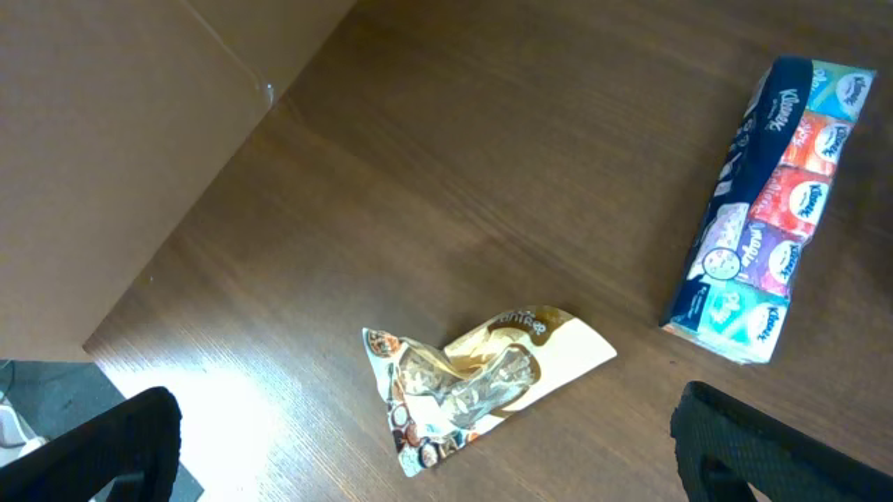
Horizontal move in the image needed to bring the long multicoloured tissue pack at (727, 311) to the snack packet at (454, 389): left.
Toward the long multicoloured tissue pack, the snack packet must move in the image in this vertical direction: up.
